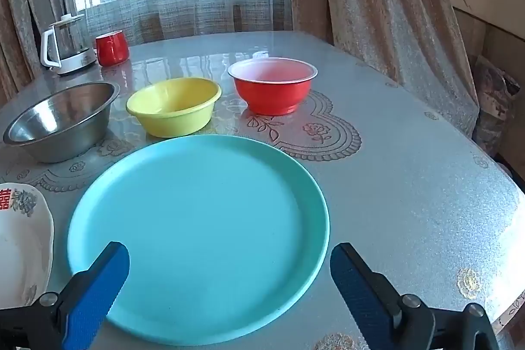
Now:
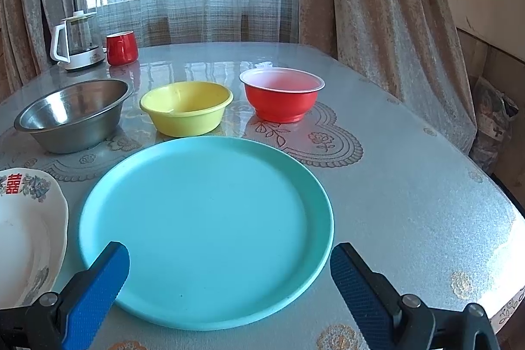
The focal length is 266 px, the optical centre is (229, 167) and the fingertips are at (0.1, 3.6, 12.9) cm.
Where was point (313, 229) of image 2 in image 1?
[309, 231]
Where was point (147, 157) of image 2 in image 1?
[135, 162]
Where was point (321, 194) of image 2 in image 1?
[316, 192]
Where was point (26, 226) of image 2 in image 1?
[18, 242]
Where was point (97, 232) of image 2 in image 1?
[86, 244]
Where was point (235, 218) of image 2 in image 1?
[225, 222]
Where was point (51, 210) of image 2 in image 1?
[38, 225]
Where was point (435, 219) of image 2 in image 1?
[440, 211]
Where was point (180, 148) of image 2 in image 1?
[169, 149]
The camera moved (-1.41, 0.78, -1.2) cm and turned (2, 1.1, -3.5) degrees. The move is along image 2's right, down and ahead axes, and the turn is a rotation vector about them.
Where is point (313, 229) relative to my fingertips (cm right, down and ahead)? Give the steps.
In image 1: (309, 231)
Lens distortion: small
Corrected for the turn = (309, 231) rotated by (-2, -1.1, 3.5) degrees = (300, 245)
Parallax in y = 245 - 229 = 16 px
Pixels from centre = 245 - 167 = 78 px
Depth = (focal length * move down - pixels from centre * move ahead) / parallax = (266 * 0.78 - 78 * (-1.2)) / 16 = (207.48 - (-93.6)) / 16 = 301.08 / 16 = 18.8 cm
Right of the camera: about 6.3 cm
Down from the camera: about 4.6 cm
Offset = (right, down, depth) - fingertips = (6.3, 4.6, 18.8) - (0.1, 3.6, 12.9) = (6.2, 1.0, 5.9) cm
Would the fingertips close on that exact spot? no
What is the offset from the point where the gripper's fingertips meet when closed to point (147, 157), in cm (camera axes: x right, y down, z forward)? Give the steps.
In image 1: (135, 162)
Lens distortion: small
Corrected for the turn = (135, 162) rotated by (-2, -1.1, 3.5) degrees = (129, 165)
Parallax in x = 129 - 147 = -18 px
Pixels from centre = 129 - 229 = -100 px
Depth = (focal length * move right - pixels from centre * move ahead) / parallax = (266 * (-1.41) - (-100) * (-1.2)) / (-18) = (-375.06 - 120) / (-18) = -495.06 / (-18) = 27.5 cm
Right of the camera: about -8.7 cm
Down from the camera: about -1.1 cm
Offset = (right, down, depth) - fingertips = (-8.7, -1.1, 27.5) - (0.1, 3.6, 12.9) = (-8.8, -4.7, 14.6) cm
Would the fingertips close on that exact spot? no
